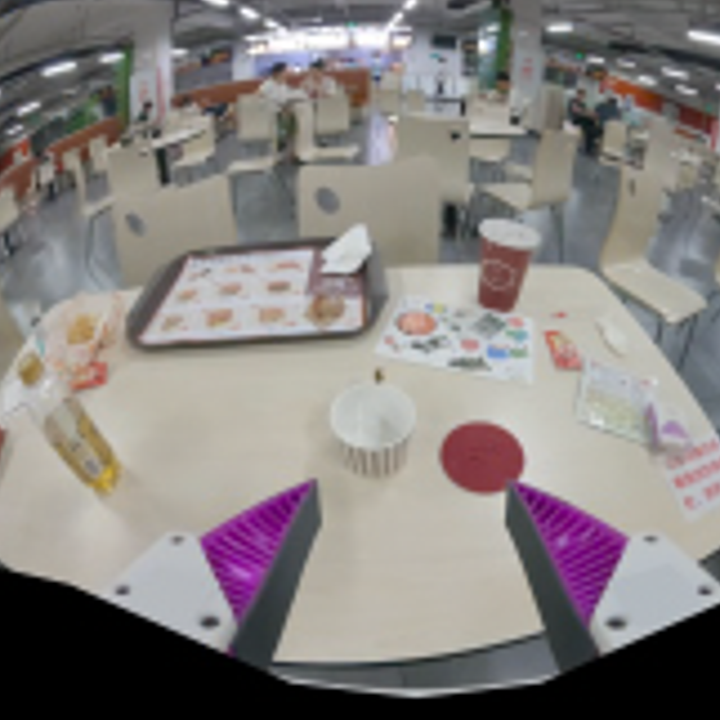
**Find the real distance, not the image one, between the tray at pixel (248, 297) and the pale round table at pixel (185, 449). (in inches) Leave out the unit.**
11.3

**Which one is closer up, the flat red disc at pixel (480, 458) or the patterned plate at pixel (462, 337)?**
flat red disc

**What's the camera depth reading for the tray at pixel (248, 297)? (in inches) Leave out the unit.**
24.1

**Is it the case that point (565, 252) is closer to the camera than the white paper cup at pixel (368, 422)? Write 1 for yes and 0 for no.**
0

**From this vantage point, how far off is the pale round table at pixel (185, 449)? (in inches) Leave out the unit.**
16.1

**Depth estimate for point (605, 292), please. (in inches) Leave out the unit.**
24.2

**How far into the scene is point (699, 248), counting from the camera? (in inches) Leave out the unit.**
101.3

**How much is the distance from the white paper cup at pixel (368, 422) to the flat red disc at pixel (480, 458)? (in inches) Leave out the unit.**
4.9

